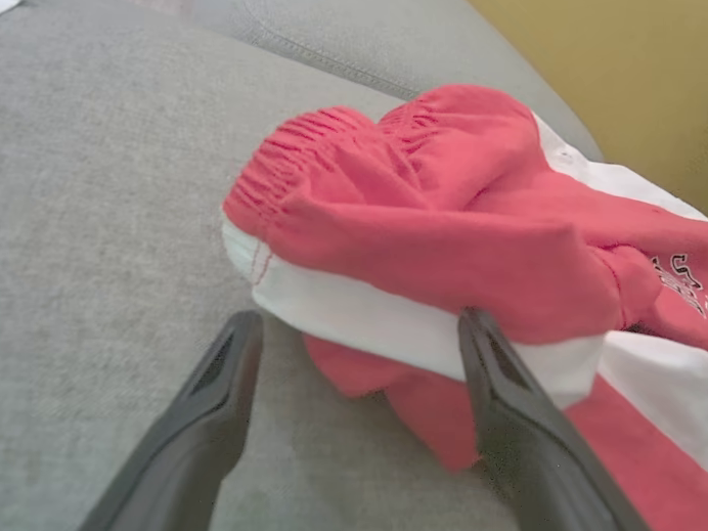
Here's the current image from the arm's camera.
How much distance separates the camera from the spot at [571, 172]? In centimetres, please. Digits only. 28.5
Tell me which of the spot at [577, 329] and the spot at [328, 466] sits nearer to the lens. spot at [577, 329]
Using depth, how far is the spot at [133, 38] from the spot at [535, 168]? In centimetres, please. Digits only. 20.4
Tell me the distance between the camera and the spot at [535, 168]. In centimetres, please. Digits only. 21.2
